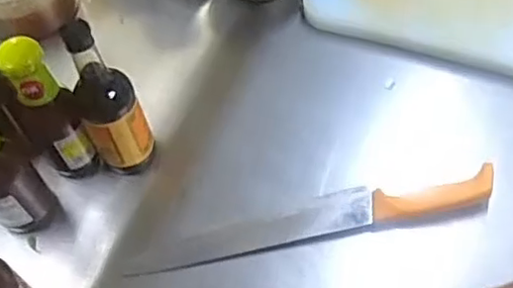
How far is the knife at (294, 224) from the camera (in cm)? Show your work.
Edges: (137, 256), (494, 182)
Real size across the view ≈ 38.8 cm
Apparent size = √((494 − 137)² + (256 − 182)²) = 365 px
Focal length ≈ 630 px
Distance from the camera = focal length × real size ÷ apparent size = 630 × 38.8 ÷ 365 = 67.0 cm
